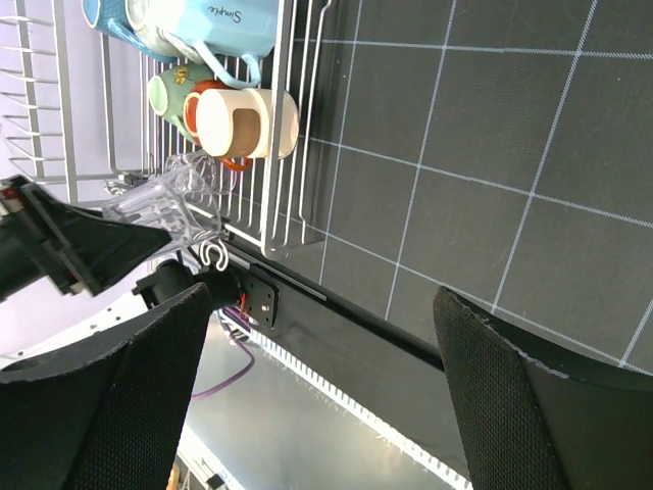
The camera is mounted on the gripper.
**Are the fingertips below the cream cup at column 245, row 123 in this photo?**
Yes.

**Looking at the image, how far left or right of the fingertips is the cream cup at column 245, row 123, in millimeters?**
Looks like 78 mm to the left.

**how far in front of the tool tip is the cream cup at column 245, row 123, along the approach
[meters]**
0.252 m or so.

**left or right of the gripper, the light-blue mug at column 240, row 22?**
Easy: left.

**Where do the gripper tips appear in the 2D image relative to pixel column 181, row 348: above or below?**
In the 2D image, the gripper tips are above pixel column 181, row 348.

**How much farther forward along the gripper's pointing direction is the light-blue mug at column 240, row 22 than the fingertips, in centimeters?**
It's 33.6 cm.

